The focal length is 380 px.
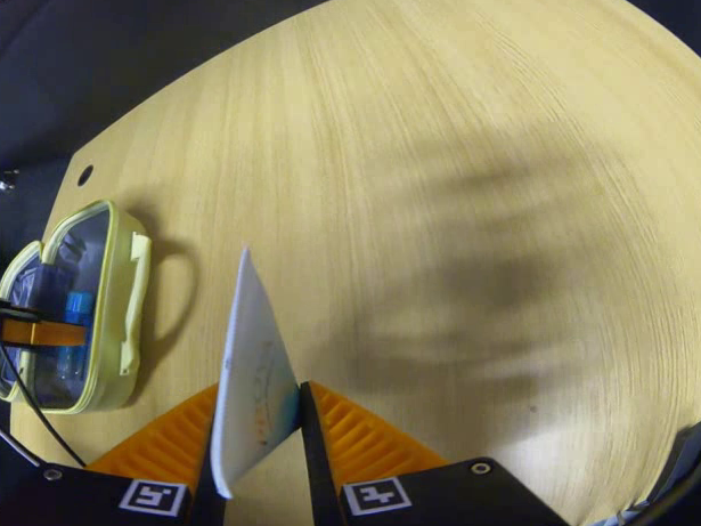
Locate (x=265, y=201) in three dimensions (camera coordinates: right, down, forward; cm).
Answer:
(-8.6, -7.1, 36.0)

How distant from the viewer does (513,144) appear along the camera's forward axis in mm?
272

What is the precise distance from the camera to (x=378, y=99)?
1.128 ft

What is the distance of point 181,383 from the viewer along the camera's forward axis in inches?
12.66

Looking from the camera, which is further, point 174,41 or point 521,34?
point 174,41

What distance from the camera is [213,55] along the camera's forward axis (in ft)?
1.653

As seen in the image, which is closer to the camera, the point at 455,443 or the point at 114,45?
the point at 455,443

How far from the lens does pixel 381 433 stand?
0.364 ft

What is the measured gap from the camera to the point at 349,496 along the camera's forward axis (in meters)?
0.071

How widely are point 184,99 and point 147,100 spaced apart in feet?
0.471

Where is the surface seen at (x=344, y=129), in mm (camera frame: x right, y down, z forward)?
(-1, -151, 348)

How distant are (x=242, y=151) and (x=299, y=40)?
0.227 m

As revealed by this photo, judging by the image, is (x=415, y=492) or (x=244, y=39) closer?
(x=415, y=492)

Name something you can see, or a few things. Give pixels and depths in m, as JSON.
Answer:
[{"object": "thin white sachet", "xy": [251, 371], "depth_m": 0.107}, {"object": "table", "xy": [496, 211], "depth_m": 0.263}]

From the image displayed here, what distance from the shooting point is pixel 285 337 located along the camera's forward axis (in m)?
0.299

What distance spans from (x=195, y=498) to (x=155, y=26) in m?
0.637

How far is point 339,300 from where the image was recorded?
0.291m

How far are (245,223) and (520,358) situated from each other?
0.289 metres
